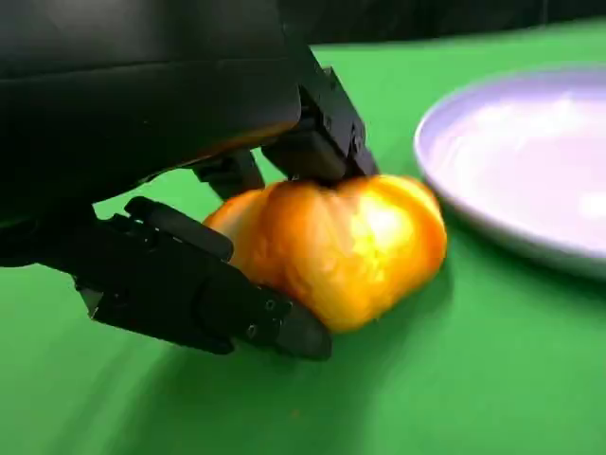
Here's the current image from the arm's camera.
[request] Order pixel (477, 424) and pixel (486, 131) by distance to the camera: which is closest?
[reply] pixel (477, 424)
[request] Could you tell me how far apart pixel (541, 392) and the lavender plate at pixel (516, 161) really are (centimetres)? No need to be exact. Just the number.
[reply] 15
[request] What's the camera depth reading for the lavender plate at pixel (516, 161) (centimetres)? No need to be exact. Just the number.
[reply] 22
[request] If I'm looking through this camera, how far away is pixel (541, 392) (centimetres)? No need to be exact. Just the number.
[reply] 12
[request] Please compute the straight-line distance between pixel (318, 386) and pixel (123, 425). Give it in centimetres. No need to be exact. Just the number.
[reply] 7
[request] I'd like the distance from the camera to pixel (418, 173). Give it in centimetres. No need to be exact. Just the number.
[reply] 23
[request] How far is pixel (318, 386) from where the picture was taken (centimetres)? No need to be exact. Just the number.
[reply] 13
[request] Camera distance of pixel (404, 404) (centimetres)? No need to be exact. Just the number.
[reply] 12
